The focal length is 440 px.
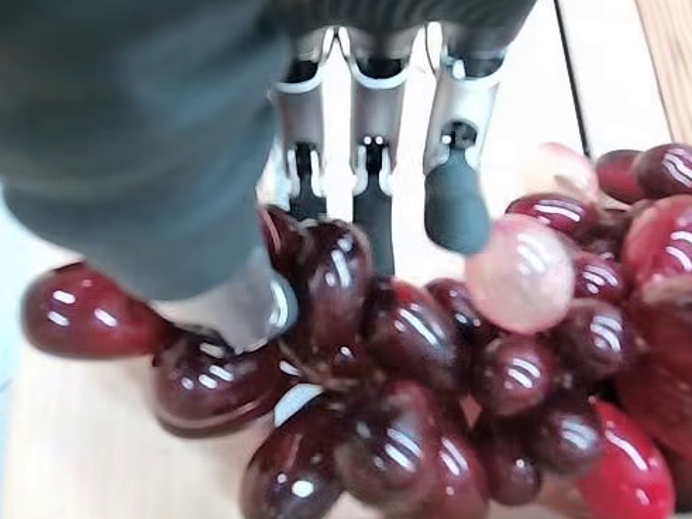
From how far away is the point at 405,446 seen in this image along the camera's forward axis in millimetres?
75

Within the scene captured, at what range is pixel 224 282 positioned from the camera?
7.1cm

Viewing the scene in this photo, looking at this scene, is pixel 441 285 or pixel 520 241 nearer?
pixel 520 241

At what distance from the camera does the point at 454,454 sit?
0.280ft

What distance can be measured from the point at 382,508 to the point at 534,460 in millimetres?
34

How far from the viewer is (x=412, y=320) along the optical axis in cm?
9.2

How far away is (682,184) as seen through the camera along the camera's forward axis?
0.452ft

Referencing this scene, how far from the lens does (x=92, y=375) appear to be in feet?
0.347

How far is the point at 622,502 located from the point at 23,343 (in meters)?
0.140

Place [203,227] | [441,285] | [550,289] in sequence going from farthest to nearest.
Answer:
[441,285] > [550,289] > [203,227]

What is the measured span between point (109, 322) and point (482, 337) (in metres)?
0.081

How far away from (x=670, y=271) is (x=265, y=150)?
0.298 feet

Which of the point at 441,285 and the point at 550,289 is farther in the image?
the point at 441,285

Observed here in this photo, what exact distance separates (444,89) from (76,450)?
117 millimetres

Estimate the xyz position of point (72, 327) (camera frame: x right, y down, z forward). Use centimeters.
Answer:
(-5.7, 1.4, 8.8)

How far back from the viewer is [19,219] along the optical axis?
0.170ft

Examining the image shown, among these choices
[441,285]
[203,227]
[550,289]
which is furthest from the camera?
[441,285]

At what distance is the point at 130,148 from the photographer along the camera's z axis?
4.6 cm

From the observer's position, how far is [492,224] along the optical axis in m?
0.092

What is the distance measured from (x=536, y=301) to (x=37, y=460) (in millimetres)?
117

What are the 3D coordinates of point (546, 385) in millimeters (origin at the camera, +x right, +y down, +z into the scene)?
(39, 25, 90)

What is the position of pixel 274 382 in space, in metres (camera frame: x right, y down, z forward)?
(-0.016, 0.028, 0.099)

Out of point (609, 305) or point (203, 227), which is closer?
point (203, 227)
